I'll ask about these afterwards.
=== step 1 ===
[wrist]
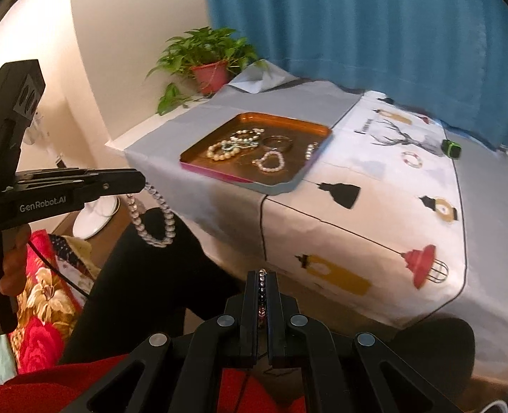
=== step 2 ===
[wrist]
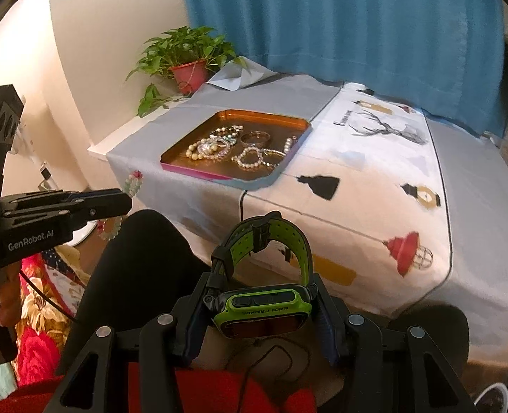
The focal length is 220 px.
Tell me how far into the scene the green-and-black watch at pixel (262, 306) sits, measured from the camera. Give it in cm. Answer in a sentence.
Seen from the camera, the green-and-black watch at pixel (262, 306) lies at a depth of 8.1 centimetres.
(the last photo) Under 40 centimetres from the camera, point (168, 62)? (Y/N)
N
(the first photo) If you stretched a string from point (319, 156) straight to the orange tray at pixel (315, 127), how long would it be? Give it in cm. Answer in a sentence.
The real-world distance between point (319, 156) and the orange tray at pixel (315, 127) is approximately 11.4 centimetres.
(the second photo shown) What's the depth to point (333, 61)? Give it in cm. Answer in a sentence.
The range from the camera to point (333, 61) is 60.3 centimetres.
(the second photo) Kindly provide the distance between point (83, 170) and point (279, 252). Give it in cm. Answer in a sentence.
From point (83, 170) to point (279, 252) it is 131.9 centimetres.
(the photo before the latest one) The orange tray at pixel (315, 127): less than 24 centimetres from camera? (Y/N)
N
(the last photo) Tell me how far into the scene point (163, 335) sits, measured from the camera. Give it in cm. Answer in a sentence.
In camera coordinates, point (163, 335) has a depth of 6.1 centimetres.
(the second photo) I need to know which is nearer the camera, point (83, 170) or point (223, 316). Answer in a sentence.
Between point (83, 170) and point (223, 316), the one that comes first in depth is point (223, 316).
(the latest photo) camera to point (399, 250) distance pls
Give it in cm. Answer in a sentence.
Seen from the camera, point (399, 250) lies at a depth of 22.3 centimetres.
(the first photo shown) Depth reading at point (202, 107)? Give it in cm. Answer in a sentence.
From where the picture was taken, point (202, 107) is about 68.9 centimetres away.
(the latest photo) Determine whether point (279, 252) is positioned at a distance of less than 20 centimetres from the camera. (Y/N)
N
